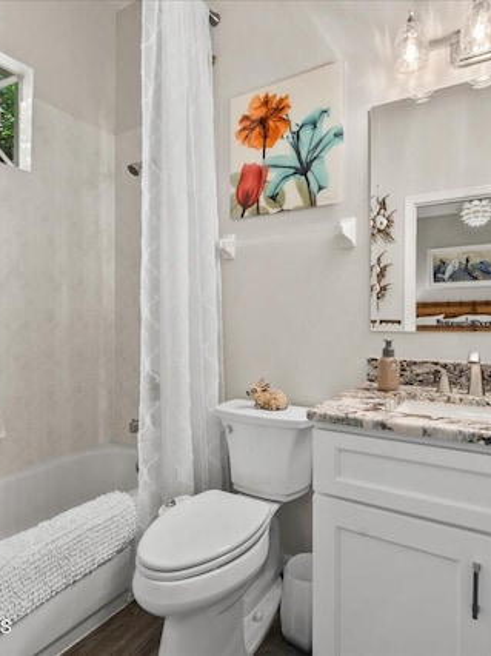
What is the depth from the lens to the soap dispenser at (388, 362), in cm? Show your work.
Edge pixels: (388, 338), (388, 391)
Physical size across the line of sight ≈ 19.7 cm
Size in pixels = 391 - 338 = 53 px
Focal length ≈ 400 px
Depth = focal length · physical size / size in pixels = 400 · 19.7 / 53 = 148.7 cm
